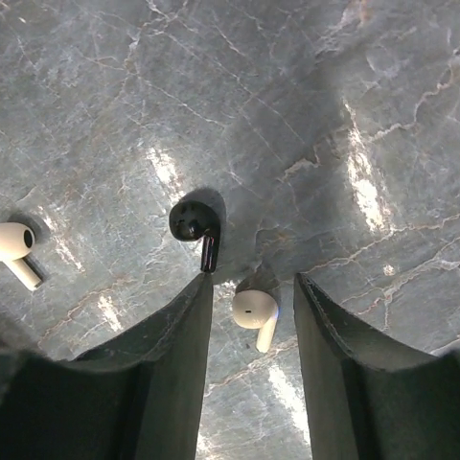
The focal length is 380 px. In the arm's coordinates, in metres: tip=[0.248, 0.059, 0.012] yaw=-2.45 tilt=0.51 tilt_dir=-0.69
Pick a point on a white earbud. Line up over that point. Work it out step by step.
White earbud: pixel (254, 307)
Where the gripper would land: (254, 278)
Offset right in the picture: about 0.001 m
Offset up in the picture: about -0.008 m
Picture right, in the arm's axes = (cos(yaw), sin(yaw)) = (cos(-2.45), sin(-2.45)) = (-0.770, -0.638)
Picture up, in the arm's axes = (-sin(yaw), cos(yaw)) = (0.638, -0.770)
Move = offset right * picture right + offset up * picture up = 0.001 * (-0.770, -0.638) + (-0.008) * (0.638, -0.770) = (-0.006, 0.006) m
New position = tip + move = (0.248, 0.059) + (-0.006, 0.006) = (0.242, 0.065) m
Length of the move = sqrt((-0.006)^2 + 0.006^2) = 0.008 m
Lined up before the move (within 0.02 m)? 0.008 < 0.02, so yes
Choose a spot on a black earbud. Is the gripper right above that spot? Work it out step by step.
Black earbud: pixel (193, 220)
Where the gripper would land: (254, 278)
Offset right in the picture: about -0.021 m
Offset up in the picture: about 0.028 m
Picture right, in the arm's axes = (cos(yaw), sin(yaw)) = (cos(-2.45), sin(-2.45)) = (-0.770, -0.638)
Picture up, in the arm's axes = (-sin(yaw), cos(yaw)) = (0.638, -0.770)
Move = offset right * picture right + offset up * picture up = -0.021 * (-0.770, -0.638) + 0.028 * (0.638, -0.770) = (0.034, -0.008) m
New position = tip + move = (0.248, 0.059) + (0.034, -0.008) = (0.282, 0.051) m
Length of the move = sqrt(0.034^2 + (-0.008)^2) = 0.035 m
Lined up (within 0.02 m)? 0.035 >= 0.02, so no
